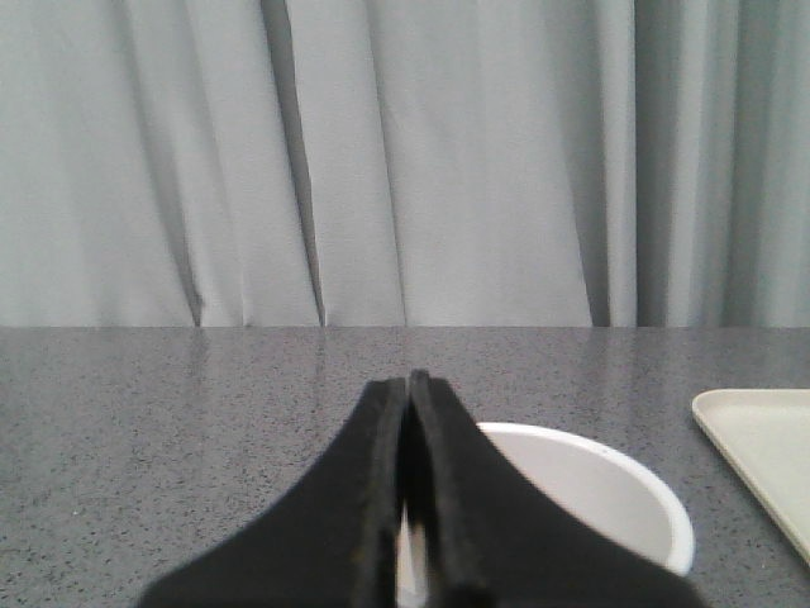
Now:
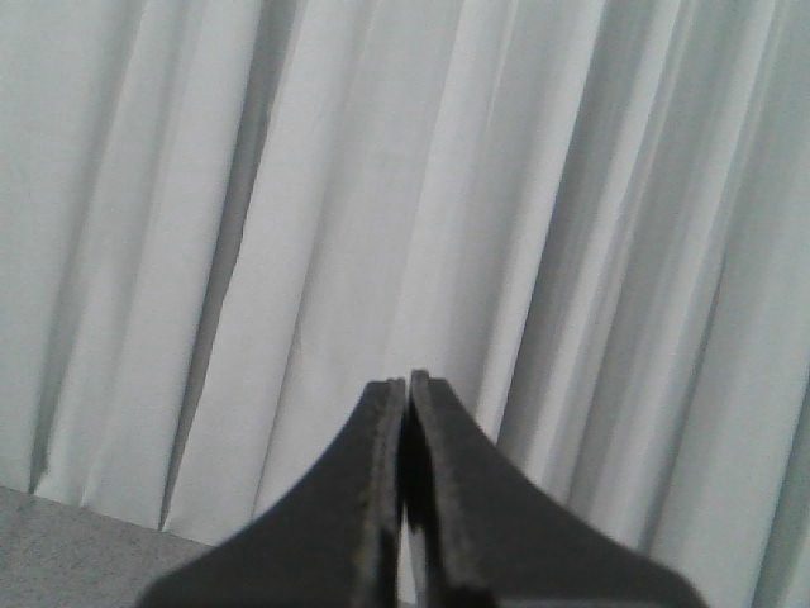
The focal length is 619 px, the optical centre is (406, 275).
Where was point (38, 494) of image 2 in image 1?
[205, 325]
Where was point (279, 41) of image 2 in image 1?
out of view
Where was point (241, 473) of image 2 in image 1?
[376, 253]
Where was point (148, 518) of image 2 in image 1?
[308, 318]
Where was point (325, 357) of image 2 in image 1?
[420, 114]
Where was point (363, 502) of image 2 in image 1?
on the gripper
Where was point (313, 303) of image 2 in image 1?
[387, 59]
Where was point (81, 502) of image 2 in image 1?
[244, 321]
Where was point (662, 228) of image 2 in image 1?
out of view
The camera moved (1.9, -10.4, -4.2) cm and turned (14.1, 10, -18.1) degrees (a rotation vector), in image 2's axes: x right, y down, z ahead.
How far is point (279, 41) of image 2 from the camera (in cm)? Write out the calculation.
Match in image 1: out of view, so can't triangulate
Estimated depth ~ 68.7 cm
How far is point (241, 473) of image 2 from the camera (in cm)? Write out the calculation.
Match in image 1: (376, 253)
Lens distortion: small
With the camera's turn undone = (376, 253) rotated by (-14.1, -10, 18.1) degrees = (249, 380)
Shift in y = 380 - 473 = -93 px
Pixels from centre = 380 - 275 = 105 px
Depth = (focal length * move down - pixels from centre * move ahead) / shift = (619 * (-10.4) - 105 * (-4.2)) / (-93) = (-6437.6 - (-441)) / (-93) = -5996.6 / (-93) = 64.5 cm
